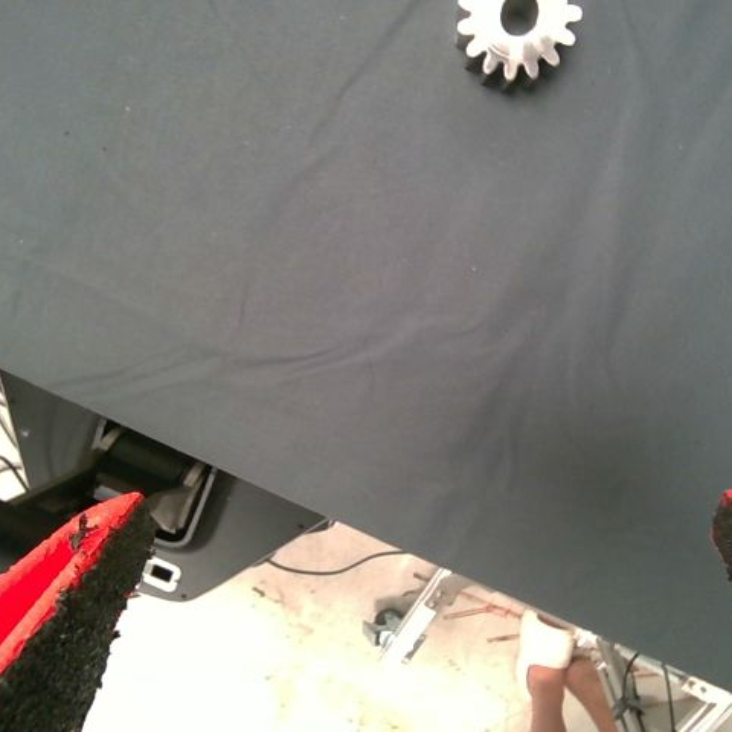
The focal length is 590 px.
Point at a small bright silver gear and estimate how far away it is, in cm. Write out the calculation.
Pixel: (514, 52)
Endpoints: (461, 41), (574, 41)
Apparent size = 574 - 461 = 113 px
Real size ≈ 5.1 cm
Depth = focal length * real size / apparent size = 590 * 5.1 / 113 = 26.6 cm
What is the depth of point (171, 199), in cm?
29.9
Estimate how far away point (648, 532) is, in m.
0.34
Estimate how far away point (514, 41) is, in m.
0.25
